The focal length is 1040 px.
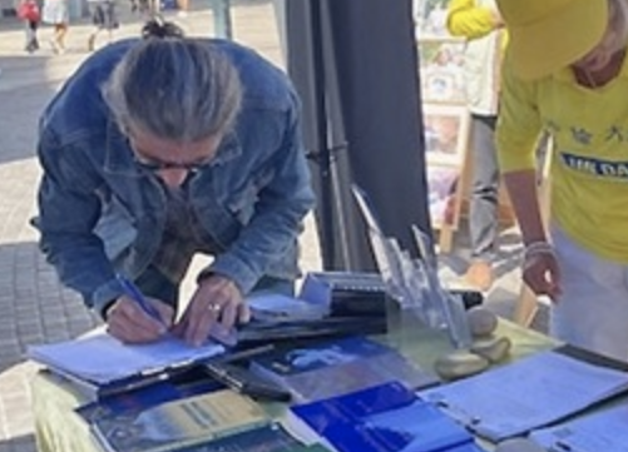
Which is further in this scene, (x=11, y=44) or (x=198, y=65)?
(x=11, y=44)

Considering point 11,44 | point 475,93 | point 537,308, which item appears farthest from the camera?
point 11,44

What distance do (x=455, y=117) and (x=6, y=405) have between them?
2227 millimetres

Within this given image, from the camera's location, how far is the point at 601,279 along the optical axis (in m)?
1.92

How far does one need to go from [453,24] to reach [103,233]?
2810mm

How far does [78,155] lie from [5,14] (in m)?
19.4

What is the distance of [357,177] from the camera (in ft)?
10.0

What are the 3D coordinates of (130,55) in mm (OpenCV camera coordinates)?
(-294, -276, 1706)

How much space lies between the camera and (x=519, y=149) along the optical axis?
6.78 feet

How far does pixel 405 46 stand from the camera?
2.82m

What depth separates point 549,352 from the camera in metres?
1.68

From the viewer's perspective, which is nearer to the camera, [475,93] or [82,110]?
[82,110]

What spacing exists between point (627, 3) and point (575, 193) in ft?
1.30

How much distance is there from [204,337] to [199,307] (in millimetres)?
66

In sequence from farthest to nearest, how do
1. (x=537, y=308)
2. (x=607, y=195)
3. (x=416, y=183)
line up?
1. (x=537, y=308)
2. (x=416, y=183)
3. (x=607, y=195)

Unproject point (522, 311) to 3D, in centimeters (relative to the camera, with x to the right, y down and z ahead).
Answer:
(67, 28, 330)

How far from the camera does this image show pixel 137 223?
2049 millimetres

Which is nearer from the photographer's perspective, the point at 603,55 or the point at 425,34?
the point at 603,55

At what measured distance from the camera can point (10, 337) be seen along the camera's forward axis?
4.36 meters

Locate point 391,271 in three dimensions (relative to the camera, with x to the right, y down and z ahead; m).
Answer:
(0.14, 0.08, 1.92)

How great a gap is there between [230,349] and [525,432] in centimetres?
56

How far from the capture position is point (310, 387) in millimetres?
1550

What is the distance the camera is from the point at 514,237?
5040 mm
